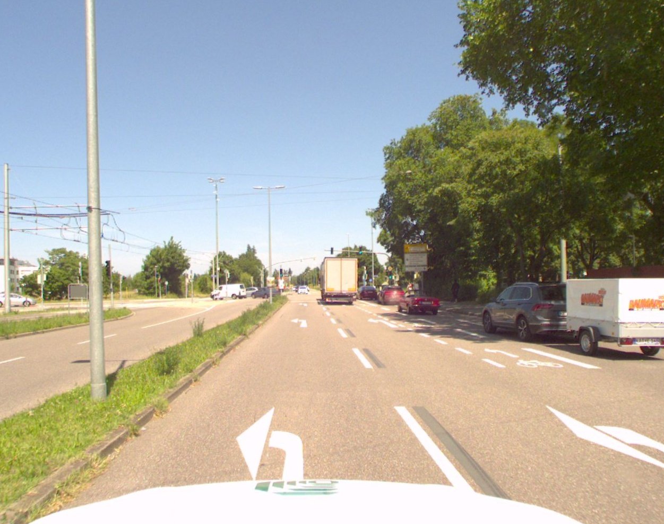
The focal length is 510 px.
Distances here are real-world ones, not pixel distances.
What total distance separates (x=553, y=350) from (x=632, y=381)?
3.97m

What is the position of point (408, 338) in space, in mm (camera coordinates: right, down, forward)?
(2174, 2227, 15109)

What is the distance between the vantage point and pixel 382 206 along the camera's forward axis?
165ft

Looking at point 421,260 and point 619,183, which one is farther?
point 421,260

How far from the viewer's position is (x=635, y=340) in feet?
35.1

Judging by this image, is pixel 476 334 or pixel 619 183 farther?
pixel 619 183

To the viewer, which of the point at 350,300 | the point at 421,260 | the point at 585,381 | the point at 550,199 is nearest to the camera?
the point at 585,381

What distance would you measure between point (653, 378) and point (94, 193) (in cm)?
898

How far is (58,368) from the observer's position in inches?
386

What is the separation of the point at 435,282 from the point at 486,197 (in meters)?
20.2

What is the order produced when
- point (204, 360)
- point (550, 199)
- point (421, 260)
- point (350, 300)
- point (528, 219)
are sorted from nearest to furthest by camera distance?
point (204, 360)
point (550, 199)
point (528, 219)
point (350, 300)
point (421, 260)

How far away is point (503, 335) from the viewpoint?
53.0 feet

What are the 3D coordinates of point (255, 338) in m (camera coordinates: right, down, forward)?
(-2.36, 2.28, 15.29)

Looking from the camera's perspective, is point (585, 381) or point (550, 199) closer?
point (585, 381)

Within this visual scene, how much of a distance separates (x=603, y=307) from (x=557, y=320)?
7.02 ft

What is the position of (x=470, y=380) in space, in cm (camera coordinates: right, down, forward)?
(218, 190, 840)

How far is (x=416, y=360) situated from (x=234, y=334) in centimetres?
567

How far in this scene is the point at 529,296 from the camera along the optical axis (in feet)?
47.7

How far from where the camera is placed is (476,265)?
43.1 metres

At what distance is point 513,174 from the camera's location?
1436 inches

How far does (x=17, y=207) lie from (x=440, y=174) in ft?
96.3

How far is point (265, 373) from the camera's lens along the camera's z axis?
8.90 m

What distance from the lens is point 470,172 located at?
32258 millimetres
